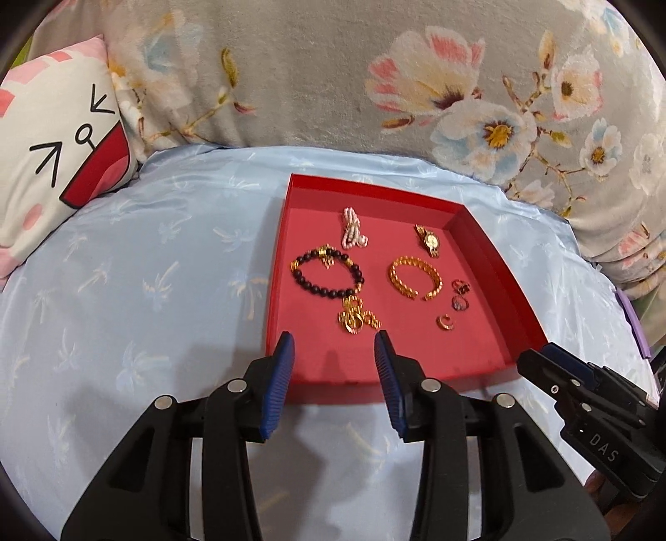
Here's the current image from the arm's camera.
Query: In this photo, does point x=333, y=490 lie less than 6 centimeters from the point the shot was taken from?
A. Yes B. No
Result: B.
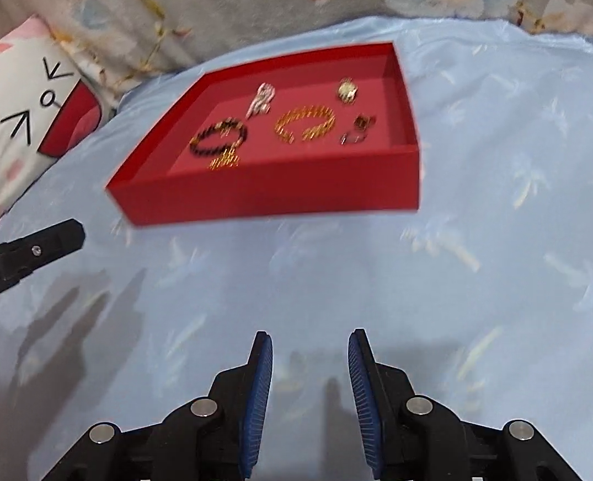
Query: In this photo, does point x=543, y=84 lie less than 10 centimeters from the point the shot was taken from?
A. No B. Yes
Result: A.
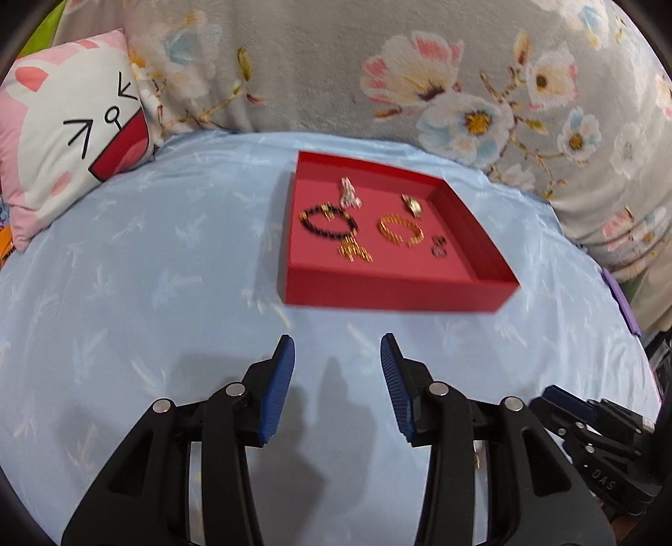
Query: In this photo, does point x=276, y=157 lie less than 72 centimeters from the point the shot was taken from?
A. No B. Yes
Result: B.
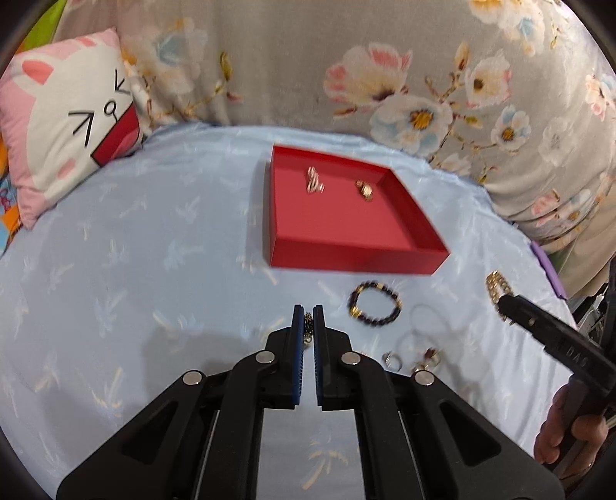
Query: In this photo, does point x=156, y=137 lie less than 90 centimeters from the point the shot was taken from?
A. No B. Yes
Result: B.
